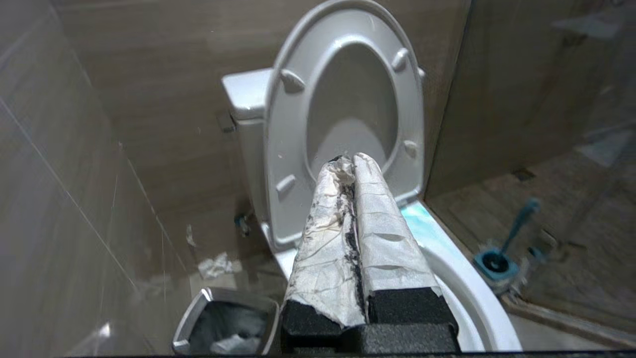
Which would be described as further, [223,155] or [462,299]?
[223,155]

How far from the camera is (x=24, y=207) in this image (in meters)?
0.371

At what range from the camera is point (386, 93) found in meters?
0.657

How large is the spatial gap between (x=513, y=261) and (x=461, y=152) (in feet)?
1.273

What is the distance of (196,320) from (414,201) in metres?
0.625

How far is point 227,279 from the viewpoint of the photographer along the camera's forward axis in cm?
123.1

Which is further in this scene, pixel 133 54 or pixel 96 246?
pixel 133 54

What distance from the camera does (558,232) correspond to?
828 millimetres

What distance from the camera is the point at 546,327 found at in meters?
0.984

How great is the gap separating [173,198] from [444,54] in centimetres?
96.5

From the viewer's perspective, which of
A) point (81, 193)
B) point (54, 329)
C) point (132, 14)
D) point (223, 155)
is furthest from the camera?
point (223, 155)

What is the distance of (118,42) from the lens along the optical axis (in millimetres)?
708

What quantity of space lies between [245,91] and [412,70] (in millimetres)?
336

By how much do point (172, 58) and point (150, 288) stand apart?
55.4 cm

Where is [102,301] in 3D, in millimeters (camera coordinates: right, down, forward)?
(-353, 193, 513)

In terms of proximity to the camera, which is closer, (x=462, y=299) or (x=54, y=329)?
(x=54, y=329)

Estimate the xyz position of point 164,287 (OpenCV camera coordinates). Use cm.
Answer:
(-43.1, 29.2, 88.1)

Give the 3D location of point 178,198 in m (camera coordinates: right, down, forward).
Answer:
(-0.449, 0.053, 1.014)

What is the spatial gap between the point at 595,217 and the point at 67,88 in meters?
1.177

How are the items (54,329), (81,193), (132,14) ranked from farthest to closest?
(132,14)
(81,193)
(54,329)

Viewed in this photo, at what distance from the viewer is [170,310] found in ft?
2.854

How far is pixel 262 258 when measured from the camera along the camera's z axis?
4.248 feet

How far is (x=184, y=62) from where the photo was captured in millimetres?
784
